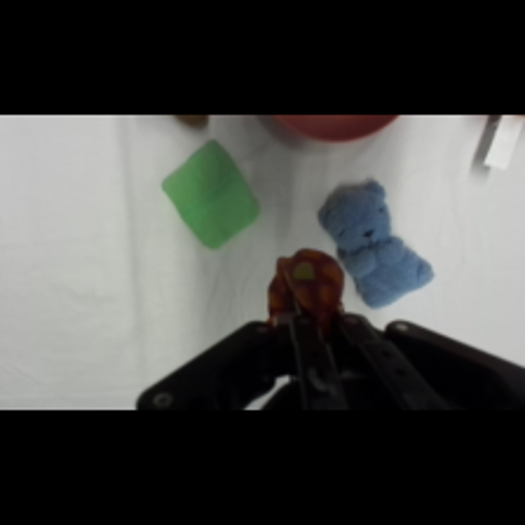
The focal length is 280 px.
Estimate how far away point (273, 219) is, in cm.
34.7
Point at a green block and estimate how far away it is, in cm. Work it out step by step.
Position in the image: (212, 193)
Edge pixels: (186, 161), (238, 230)
Span in pixels = sqrt((238 - 186)^2 + (230 - 161)^2) = 86 px
True span ≈ 9.6 cm
Distance = focal length * true span / span in pixels = 280 * 9.6 / 86 = 31.3 cm
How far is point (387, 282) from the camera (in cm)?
31.8
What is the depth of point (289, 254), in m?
0.360
